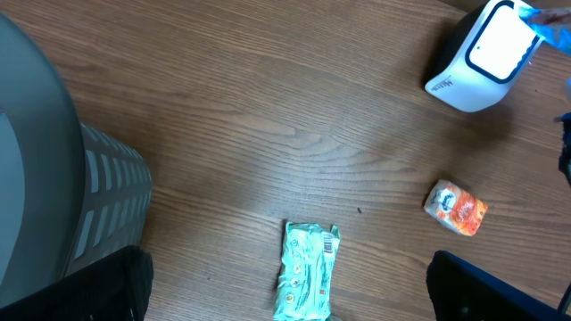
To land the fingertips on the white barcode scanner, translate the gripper 10.2 inches to the right, 1.8 inches up and 12.5 inches forward.
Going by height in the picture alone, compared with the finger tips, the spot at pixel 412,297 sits lower.
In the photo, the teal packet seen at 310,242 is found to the right of the gripper.
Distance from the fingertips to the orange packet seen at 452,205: 14.9 inches.
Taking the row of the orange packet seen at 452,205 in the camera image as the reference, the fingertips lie below it.
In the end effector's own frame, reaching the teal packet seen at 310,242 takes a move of 1.2 inches to the right, 7.2 inches down and 8.5 inches forward.
